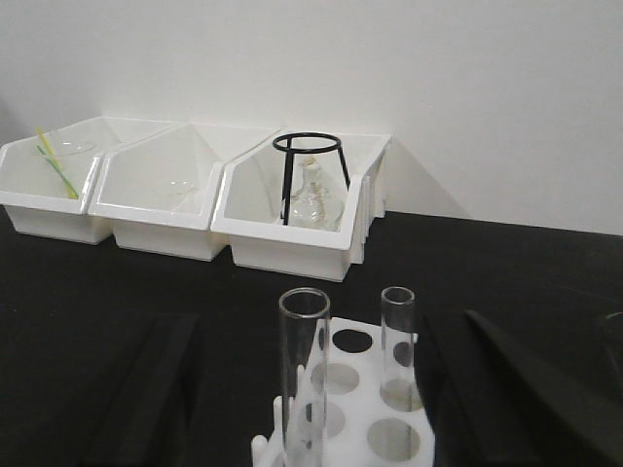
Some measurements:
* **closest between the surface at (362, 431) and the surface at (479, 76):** the surface at (362, 431)
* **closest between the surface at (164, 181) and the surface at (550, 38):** the surface at (550, 38)
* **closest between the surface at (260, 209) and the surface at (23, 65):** the surface at (260, 209)
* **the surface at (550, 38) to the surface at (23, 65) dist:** 0.781 m
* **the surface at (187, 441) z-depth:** 0.327 m
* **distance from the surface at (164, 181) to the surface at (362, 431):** 0.526 m
